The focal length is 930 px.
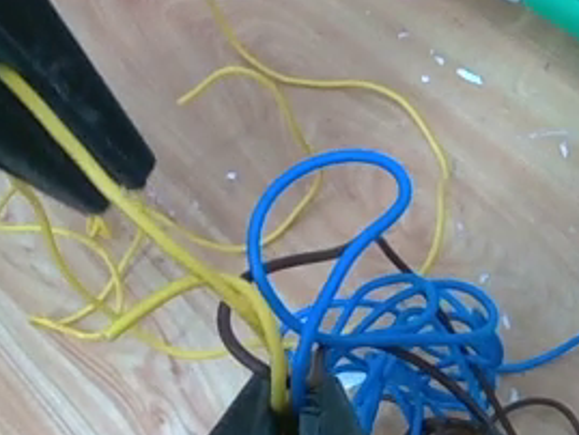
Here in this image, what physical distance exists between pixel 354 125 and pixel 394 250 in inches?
1.78

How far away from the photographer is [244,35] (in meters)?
0.311

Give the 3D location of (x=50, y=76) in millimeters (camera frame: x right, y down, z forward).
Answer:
(-32, -19, 127)

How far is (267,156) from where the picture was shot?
0.950 feet

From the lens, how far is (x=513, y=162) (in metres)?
0.269

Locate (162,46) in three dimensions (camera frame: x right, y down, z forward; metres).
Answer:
(-0.042, -0.057, 0.318)

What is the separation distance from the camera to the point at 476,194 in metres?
0.267

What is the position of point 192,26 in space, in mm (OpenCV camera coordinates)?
(-32, -64, 318)

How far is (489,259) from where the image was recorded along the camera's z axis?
0.847 feet

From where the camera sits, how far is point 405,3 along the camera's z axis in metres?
0.301

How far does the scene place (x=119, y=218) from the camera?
11.58 inches

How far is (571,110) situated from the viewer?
27.1 centimetres

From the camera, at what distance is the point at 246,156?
29.2 cm
